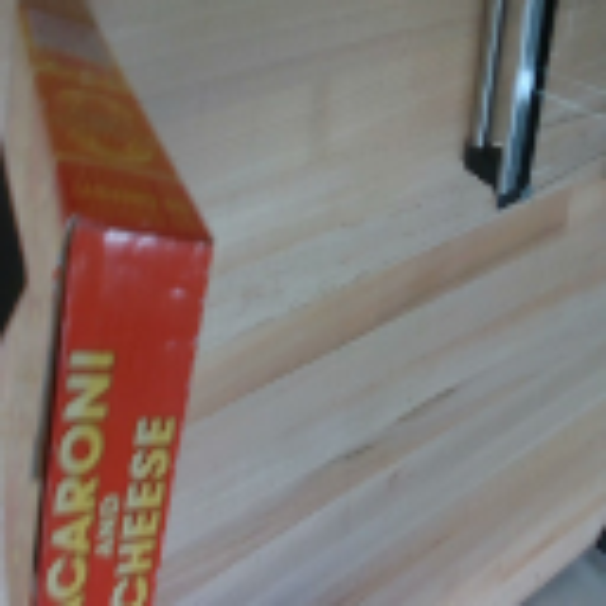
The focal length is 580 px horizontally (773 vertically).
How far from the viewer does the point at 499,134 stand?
389 millimetres

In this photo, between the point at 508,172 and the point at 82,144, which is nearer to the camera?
the point at 82,144

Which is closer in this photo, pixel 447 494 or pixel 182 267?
pixel 182 267

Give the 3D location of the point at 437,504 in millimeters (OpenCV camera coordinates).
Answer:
(124, 141, 545)

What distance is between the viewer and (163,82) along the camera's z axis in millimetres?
290

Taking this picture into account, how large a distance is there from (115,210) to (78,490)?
0.185 feet

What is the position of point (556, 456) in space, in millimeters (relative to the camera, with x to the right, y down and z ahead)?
(270, 125, 631)

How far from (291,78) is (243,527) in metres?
0.238

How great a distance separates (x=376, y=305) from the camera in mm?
418

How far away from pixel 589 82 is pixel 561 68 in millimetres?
36

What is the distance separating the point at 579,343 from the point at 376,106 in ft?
1.090

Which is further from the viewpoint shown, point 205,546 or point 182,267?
point 205,546

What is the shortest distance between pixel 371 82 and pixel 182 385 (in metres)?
0.236

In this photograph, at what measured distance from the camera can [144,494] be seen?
16.6 centimetres

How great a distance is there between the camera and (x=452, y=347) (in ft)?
1.565

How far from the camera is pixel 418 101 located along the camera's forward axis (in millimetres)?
374

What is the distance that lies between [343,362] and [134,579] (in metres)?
0.261

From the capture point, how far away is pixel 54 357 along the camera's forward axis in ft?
0.475

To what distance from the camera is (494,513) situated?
1.989 ft

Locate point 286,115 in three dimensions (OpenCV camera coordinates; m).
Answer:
(-0.010, -0.079, 0.331)

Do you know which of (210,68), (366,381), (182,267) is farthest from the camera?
(366,381)

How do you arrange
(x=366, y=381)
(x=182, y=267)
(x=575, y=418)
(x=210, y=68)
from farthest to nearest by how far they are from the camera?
(x=575, y=418) → (x=366, y=381) → (x=210, y=68) → (x=182, y=267)

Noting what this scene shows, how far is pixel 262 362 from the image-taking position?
380mm
